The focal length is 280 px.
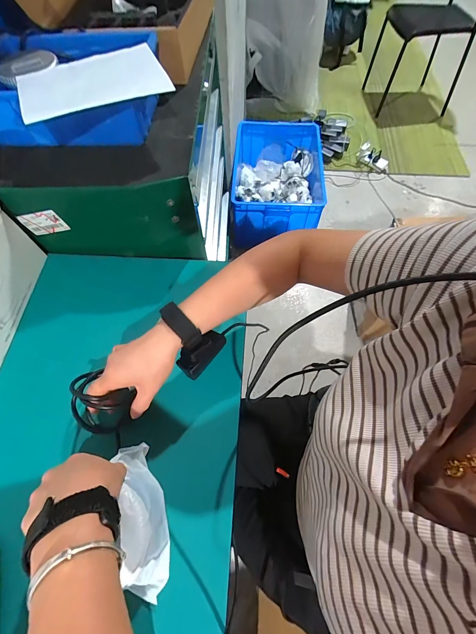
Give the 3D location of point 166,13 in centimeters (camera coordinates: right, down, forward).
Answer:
(-18.8, -79.5, 74.5)

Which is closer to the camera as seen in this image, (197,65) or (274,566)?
(274,566)

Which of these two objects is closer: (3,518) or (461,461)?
(461,461)

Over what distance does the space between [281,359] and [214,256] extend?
58.7 cm

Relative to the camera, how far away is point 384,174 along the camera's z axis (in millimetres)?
1671

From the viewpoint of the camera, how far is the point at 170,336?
0.341 metres

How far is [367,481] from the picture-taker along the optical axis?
0.228m

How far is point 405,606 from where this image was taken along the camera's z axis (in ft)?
0.583

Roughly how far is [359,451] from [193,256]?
1.591 feet

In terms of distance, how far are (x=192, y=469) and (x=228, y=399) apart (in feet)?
0.346

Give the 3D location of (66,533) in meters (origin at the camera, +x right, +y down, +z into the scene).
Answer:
(-0.126, 0.159, 0.209)

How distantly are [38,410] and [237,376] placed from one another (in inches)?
12.37

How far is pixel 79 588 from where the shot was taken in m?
0.180

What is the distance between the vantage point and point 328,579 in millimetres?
232

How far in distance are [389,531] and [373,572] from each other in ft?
0.099

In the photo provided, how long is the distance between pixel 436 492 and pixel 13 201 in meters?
0.639

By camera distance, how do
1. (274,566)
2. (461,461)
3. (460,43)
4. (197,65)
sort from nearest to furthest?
(461,461) → (274,566) → (197,65) → (460,43)

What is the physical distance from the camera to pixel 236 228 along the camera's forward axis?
1369 mm

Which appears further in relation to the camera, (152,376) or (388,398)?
(152,376)

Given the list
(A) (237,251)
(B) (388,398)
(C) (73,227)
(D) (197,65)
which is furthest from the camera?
(A) (237,251)

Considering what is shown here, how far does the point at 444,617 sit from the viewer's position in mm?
159

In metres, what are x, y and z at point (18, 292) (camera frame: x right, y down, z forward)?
(-0.372, -0.041, 0.482)

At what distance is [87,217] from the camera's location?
0.487 meters
